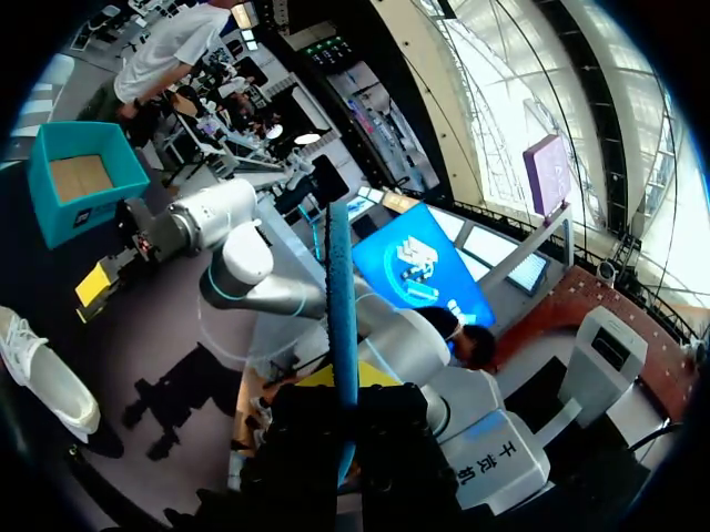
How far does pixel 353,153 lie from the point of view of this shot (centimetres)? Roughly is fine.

Close to 674 cm.

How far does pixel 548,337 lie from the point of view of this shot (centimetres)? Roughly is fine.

Close to 162 cm.

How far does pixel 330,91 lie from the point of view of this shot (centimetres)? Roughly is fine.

Close to 532 cm.

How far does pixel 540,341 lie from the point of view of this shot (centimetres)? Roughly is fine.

Close to 166 cm.

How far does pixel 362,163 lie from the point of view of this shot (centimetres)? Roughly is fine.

Close to 691 cm.

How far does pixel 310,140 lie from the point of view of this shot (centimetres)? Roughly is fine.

Close to 616 cm.

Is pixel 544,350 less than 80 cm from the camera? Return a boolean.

false

